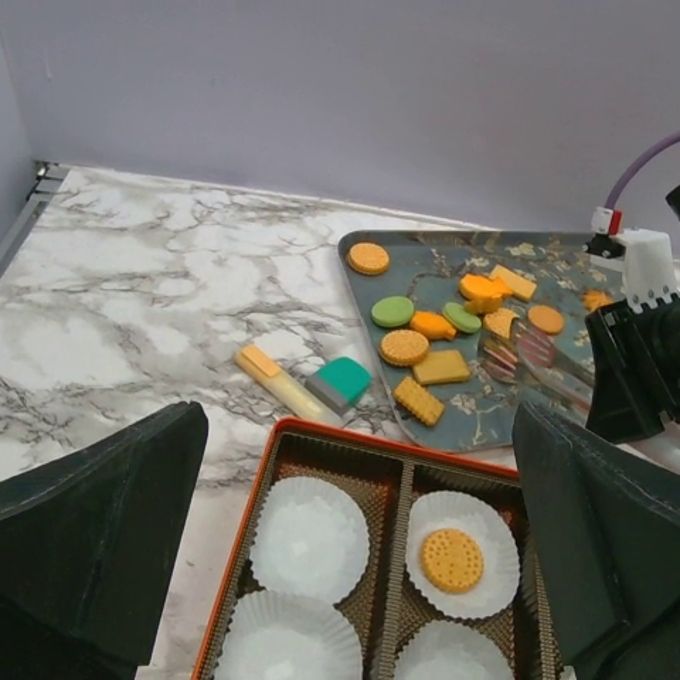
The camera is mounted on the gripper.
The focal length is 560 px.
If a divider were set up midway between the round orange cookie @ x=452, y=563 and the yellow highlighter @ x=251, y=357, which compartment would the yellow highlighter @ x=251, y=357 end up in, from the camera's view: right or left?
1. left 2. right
1
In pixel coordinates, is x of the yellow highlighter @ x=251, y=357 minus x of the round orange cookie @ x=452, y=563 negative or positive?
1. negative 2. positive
1
